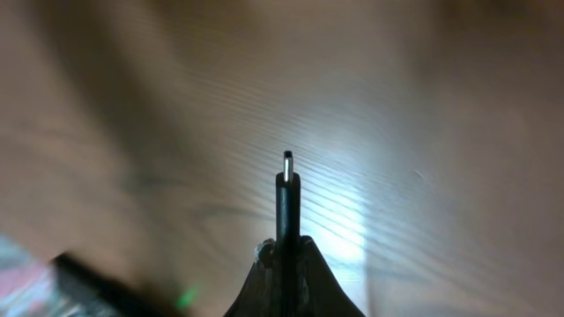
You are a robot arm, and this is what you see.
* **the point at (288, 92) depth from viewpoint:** 213 millimeters
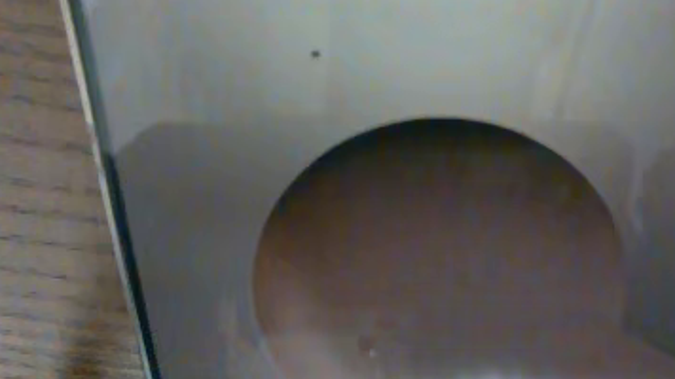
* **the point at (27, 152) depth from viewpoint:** 83 millimeters
